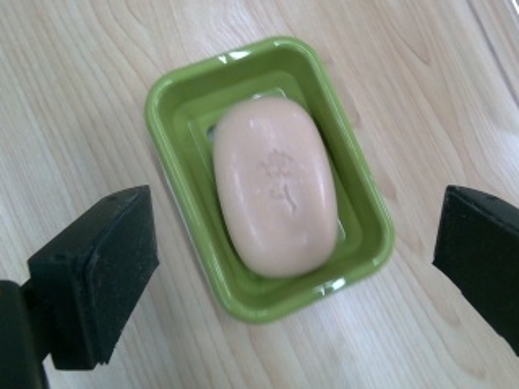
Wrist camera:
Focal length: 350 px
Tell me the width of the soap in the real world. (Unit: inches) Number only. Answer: 2
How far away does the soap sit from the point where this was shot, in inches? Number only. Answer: 7
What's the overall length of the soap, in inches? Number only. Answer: 4
